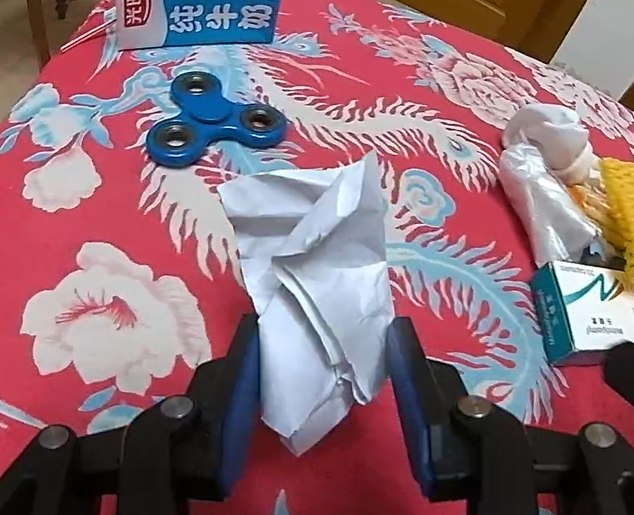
Depth estimate for the blue fidget spinner at column 216, row 122, please. Use inches. Just the number. 7.8
Work out how far the crumpled white paper at column 316, row 274 is from the camera's viewpoint. Use inches. Just the number. 4.6
Please verify whether the lens is less than 10 in from the red flowered tablecloth at column 115, row 245. (Y/N) Y
Looking at this photo, what's the depth of the box at column 593, row 314? Use inches. Just the number. 6.8
The point at column 588, row 288 further away than the point at column 363, row 354? (Y/N) Y
